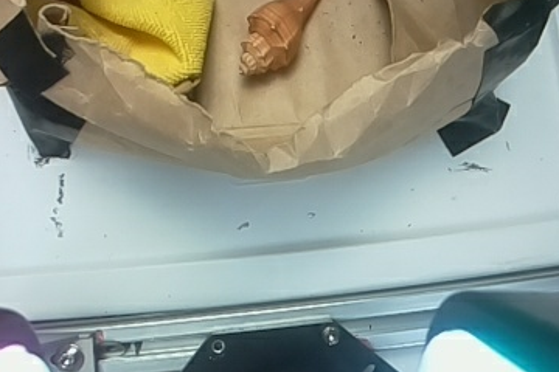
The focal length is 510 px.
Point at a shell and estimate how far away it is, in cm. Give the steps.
Location: (277, 25)
Edge pixels: (259, 7), (304, 29)
Size in the image = √((304 - 259)² + (29 - 7)²) = 50 px
True size ≈ 2.7 cm
Depth = focal length × true size / size in the image = 510 × 2.7 / 50 = 27.5 cm
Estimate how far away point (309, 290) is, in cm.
28.4
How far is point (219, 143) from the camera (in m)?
0.17
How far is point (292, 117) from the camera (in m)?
0.30
